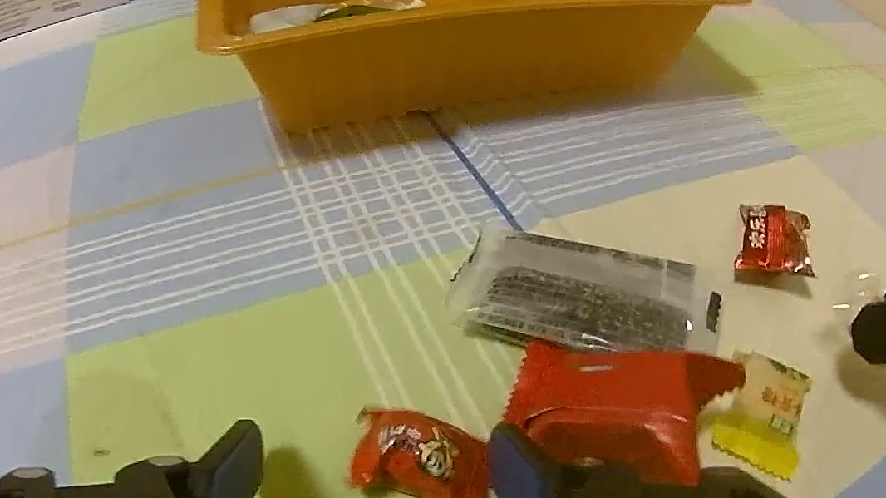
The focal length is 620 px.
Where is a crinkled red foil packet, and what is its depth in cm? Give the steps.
Location: (413, 452)
Edges: (411, 494), (438, 419)
Span in the image = sqrt((438 - 411)**2 + (494 - 419)**2) = 80 px
Real span ~ 2.2 cm
Depth = focal length * real span / span in the image = 620 * 2.2 / 80 = 17.1 cm
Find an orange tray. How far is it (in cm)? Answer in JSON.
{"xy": [514, 28], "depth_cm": 25.3}
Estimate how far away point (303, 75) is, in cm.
25.4
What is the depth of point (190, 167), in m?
0.28
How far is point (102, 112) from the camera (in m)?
0.32
